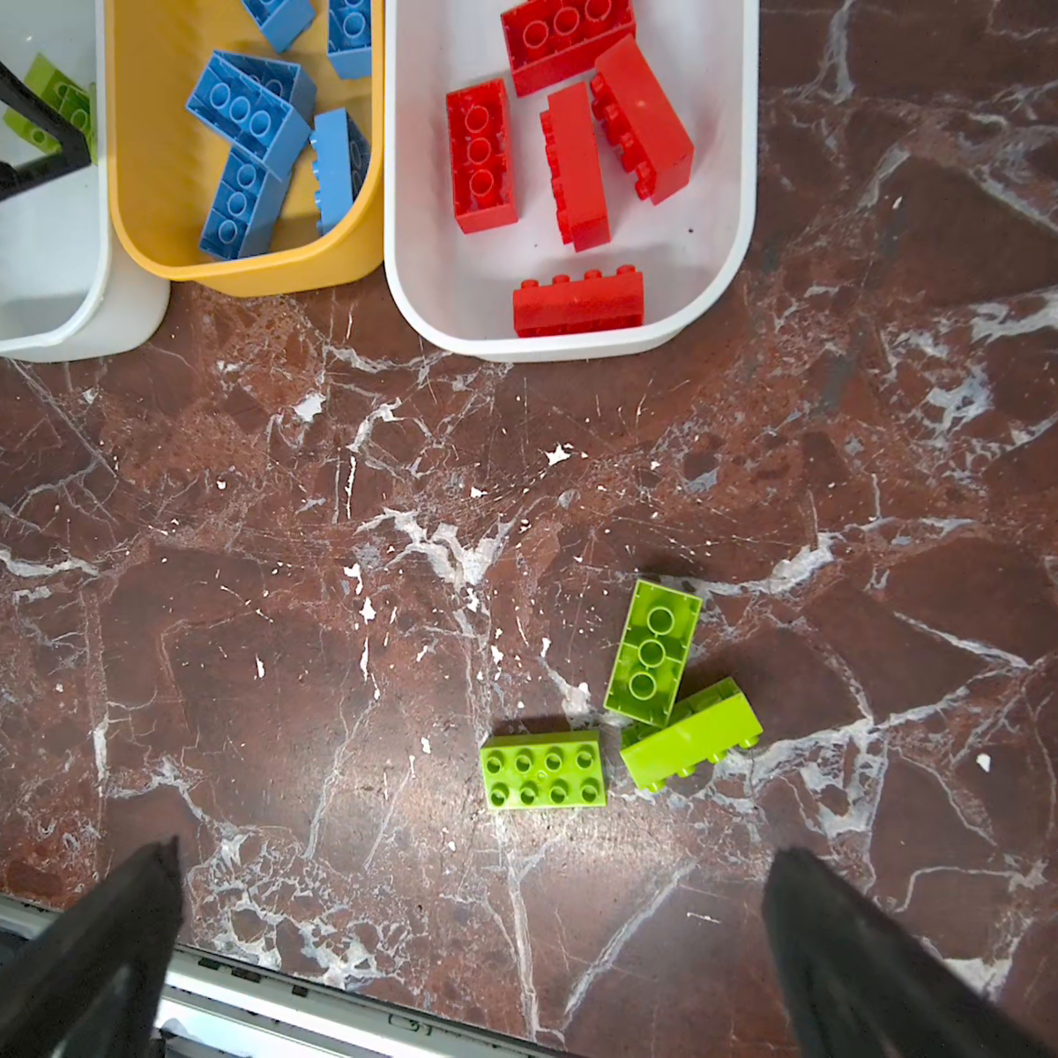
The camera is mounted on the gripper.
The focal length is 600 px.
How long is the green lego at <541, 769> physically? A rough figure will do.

6 cm

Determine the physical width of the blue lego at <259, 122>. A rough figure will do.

3 cm

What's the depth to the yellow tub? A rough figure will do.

38 cm

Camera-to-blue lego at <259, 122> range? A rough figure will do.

33 cm

